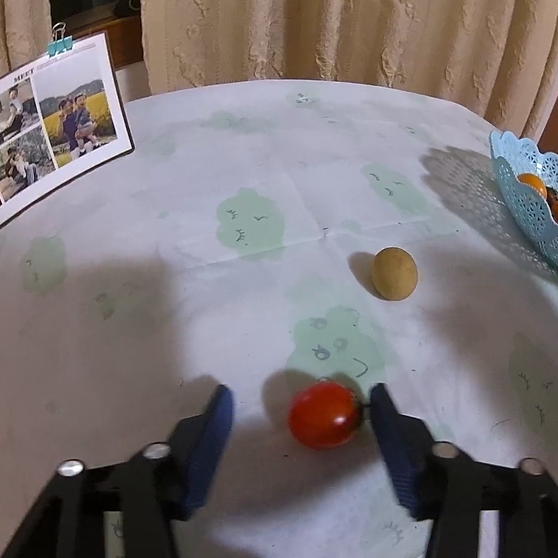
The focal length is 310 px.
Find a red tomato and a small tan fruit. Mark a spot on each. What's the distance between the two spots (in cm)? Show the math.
Red tomato: pixel (325, 416), depth ≈ 10.4 cm
Small tan fruit: pixel (395, 275), depth ≈ 15.1 cm
Offset across the image ≈ 6.7 cm
Depth offset = 15.1 - 10.4 = 4.7 cm
Total distance = sqrt(offset across the image^2 + depth offset^2) = sqrt(6.7^2 + 4.7^2) = 8.2 cm
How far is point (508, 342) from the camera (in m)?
0.152
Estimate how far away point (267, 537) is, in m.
0.094
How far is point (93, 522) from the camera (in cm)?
5.0
